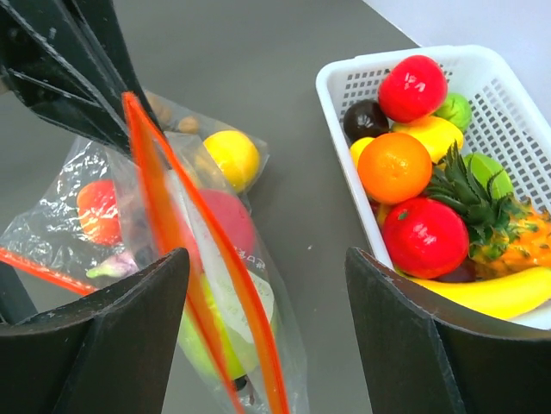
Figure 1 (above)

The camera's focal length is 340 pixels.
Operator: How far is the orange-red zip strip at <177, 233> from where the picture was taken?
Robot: 15.6 centimeters.
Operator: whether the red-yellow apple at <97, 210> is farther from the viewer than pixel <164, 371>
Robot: Yep.
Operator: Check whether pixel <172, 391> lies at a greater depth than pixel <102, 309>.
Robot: Yep.
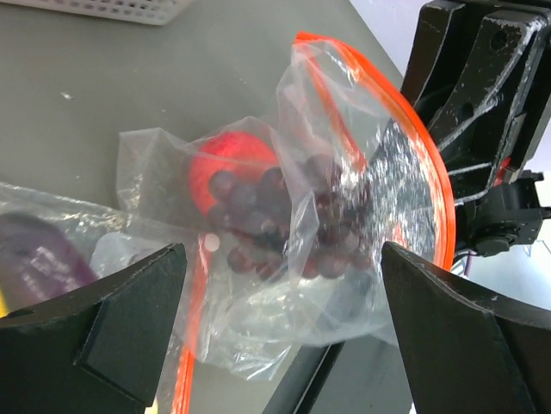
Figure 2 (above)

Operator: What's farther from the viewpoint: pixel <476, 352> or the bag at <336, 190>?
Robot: The bag at <336, 190>.
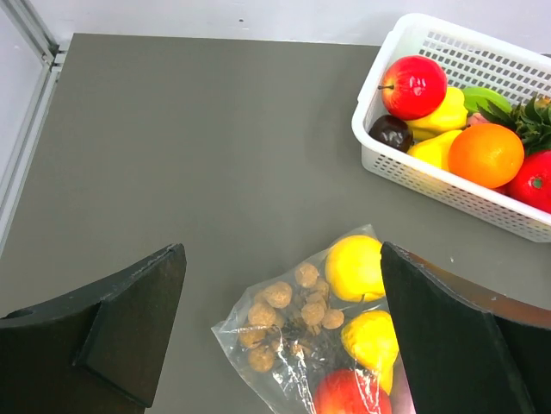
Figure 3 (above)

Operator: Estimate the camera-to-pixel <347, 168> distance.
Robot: 50.1 centimeters.
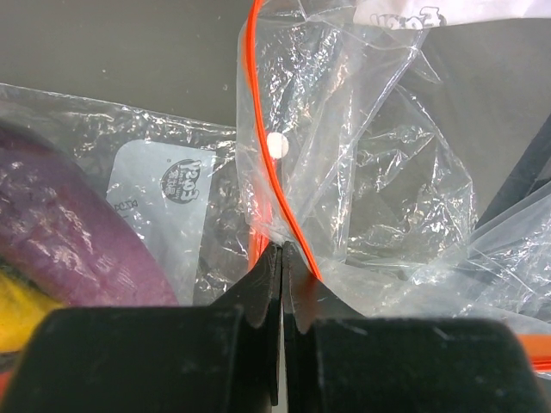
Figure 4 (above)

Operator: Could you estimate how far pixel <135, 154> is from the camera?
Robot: 18.3 centimeters.
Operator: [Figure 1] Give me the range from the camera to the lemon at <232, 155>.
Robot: 39.7 centimeters.
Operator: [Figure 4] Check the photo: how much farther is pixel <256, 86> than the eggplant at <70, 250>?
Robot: 7.2 centimeters.
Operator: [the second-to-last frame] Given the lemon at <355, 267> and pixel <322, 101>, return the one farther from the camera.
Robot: Pixel <322, 101>.
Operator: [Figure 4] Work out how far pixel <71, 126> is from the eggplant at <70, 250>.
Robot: 7.3 centimeters.
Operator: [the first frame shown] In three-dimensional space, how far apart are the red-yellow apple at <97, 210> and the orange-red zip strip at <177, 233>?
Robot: 25.0 centimeters.
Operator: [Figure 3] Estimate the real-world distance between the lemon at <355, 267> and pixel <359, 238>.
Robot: 3.8 centimeters.
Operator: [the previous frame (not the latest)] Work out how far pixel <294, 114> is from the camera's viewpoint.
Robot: 53.6 centimeters.
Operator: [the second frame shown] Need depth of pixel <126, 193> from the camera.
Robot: 27.4 centimeters.
